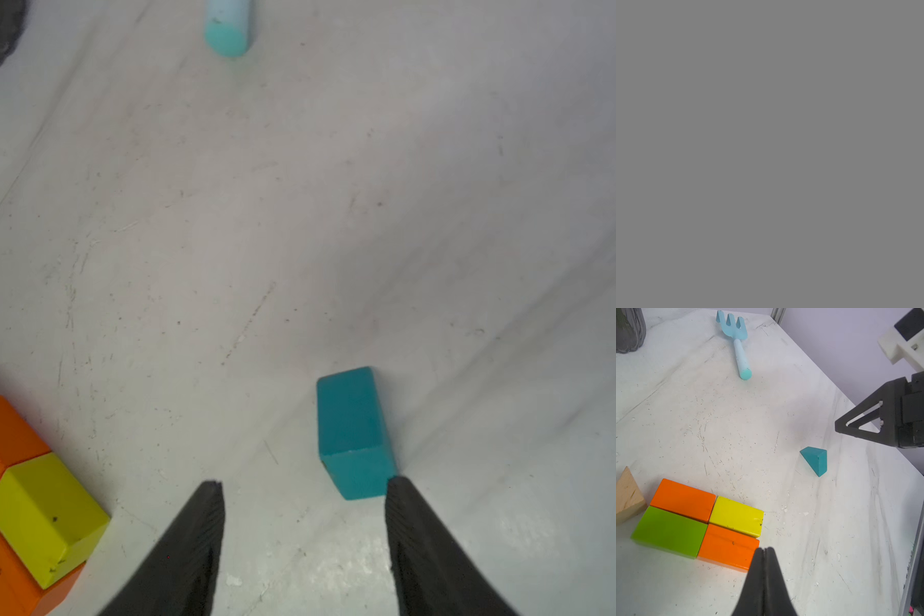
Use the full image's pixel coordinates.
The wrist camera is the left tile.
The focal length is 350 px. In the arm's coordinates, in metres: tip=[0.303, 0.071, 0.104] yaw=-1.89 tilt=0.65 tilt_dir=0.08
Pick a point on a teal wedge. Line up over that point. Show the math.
Teal wedge: pixel (352, 426)
Where the gripper would land: (341, 441)
Offset right in the picture ~ 0.004 m
Offset up in the picture ~ 0.006 m
Picture right, in the arm's axes = (cos(yaw), sin(yaw)) = (cos(-1.89), sin(-1.89)) = (-0.314, -0.949)
Picture up, in the arm's axes = (-sin(yaw), cos(yaw)) = (0.949, -0.314)
Move = offset right * picture right + offset up * picture up = 0.004 * (-0.314, -0.949) + 0.006 * (0.949, -0.314) = (0.004, -0.006) m
New position = tip + move = (0.303, 0.071) + (0.004, -0.006) = (0.307, 0.065) m
Length of the move = sqrt(0.004**2 + (-0.006)**2) = 0.007 m
Lined up already (within 0.02 m)? 0.007 < 0.02, so yes
